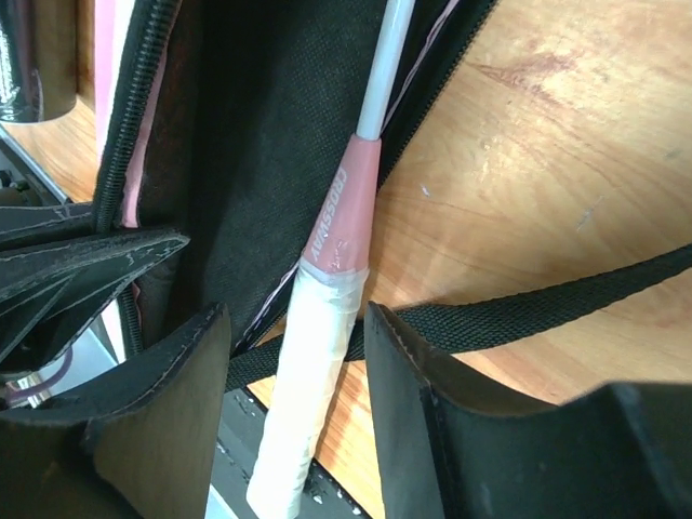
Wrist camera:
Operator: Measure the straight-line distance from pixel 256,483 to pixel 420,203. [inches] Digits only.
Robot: 7.1
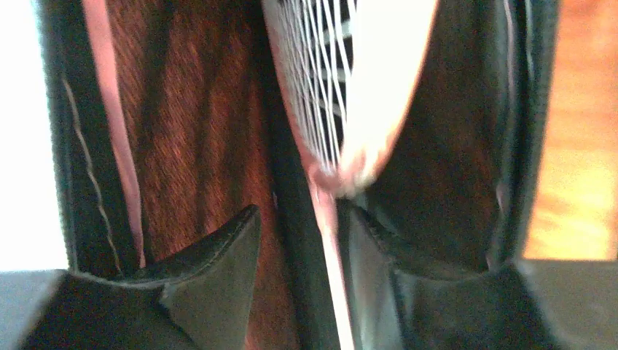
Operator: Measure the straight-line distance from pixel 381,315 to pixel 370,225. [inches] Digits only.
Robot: 1.4
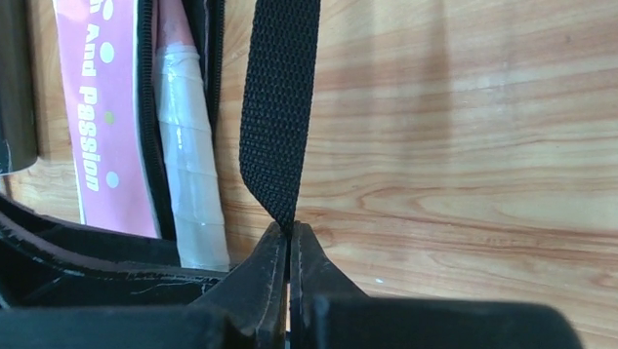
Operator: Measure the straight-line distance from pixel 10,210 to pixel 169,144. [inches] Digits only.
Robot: 3.0
